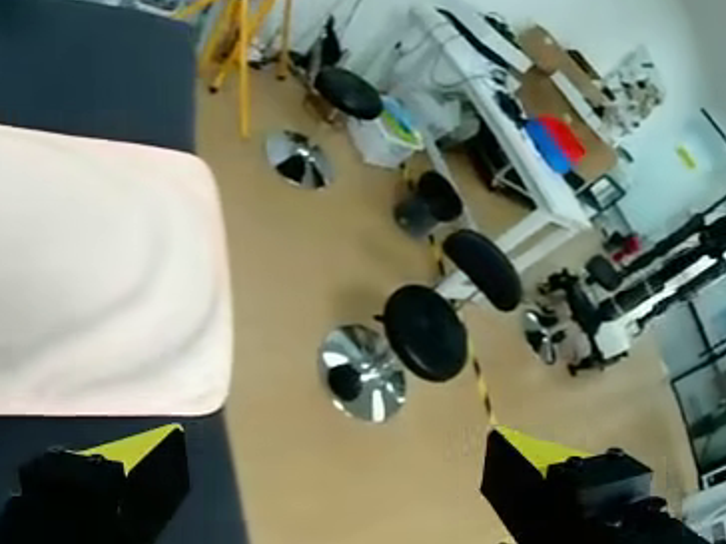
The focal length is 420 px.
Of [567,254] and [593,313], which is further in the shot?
[567,254]

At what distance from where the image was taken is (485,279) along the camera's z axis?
121.4 cm

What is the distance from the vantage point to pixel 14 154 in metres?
0.342

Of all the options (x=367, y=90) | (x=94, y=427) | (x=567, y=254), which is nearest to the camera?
(x=94, y=427)

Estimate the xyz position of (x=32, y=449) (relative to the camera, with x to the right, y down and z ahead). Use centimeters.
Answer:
(-26.9, 14.3, 24.2)

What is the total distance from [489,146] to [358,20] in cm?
126.0

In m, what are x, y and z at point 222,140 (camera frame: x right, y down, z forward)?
(-0.583, -0.558, 1.637)

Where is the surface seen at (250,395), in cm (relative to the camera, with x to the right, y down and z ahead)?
(-32.3, 35.5, 114.5)

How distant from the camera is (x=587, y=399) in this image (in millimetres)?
2196

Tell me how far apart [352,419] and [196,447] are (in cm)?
101.5

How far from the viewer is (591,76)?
2709mm

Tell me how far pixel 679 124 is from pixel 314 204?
4287 mm

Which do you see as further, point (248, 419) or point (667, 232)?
point (667, 232)

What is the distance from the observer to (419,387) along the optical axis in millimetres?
1518

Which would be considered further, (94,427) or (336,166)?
(336,166)

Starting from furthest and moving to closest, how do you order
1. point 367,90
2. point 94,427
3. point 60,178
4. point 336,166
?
1. point 336,166
2. point 367,90
3. point 60,178
4. point 94,427

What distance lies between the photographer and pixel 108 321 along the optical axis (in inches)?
13.24

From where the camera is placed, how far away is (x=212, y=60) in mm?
1686

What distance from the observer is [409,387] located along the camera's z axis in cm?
149.4

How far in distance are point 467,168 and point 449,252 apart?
5.861 ft

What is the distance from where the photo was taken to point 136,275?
37.6 cm

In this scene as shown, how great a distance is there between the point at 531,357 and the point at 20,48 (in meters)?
2.299

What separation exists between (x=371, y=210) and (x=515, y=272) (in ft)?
2.927
